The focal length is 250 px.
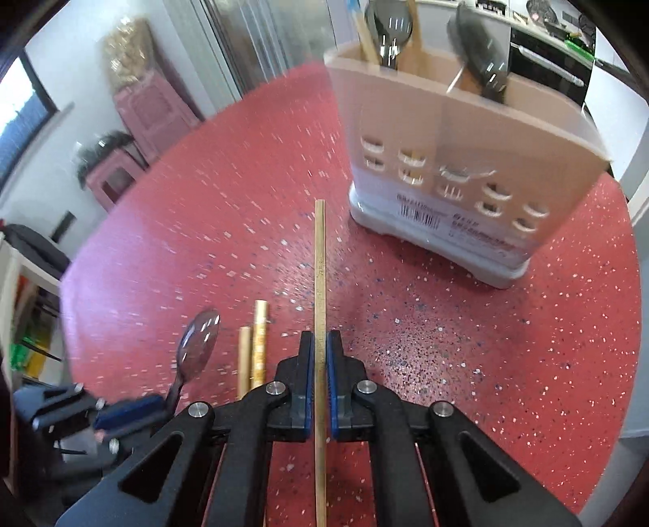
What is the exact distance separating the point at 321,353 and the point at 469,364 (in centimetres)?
10.8

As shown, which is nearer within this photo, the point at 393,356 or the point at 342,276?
the point at 393,356

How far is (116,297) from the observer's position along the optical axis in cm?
22.8

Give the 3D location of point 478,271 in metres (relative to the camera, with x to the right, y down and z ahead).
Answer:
(0.119, -0.004, 0.158)

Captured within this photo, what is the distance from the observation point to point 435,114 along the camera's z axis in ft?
0.292

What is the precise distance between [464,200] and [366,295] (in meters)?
0.093

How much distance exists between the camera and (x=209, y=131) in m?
0.359

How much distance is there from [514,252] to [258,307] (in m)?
0.189

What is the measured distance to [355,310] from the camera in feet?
0.562

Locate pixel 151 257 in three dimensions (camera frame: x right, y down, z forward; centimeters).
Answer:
(-19.1, -2.3, 24.1)

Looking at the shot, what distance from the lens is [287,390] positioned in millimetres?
70

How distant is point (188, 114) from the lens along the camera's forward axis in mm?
1048

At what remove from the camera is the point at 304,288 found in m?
0.187

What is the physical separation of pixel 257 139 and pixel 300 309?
0.845 ft

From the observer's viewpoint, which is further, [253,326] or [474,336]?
[253,326]

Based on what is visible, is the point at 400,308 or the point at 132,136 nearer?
the point at 400,308

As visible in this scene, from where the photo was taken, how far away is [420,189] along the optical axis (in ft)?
0.464
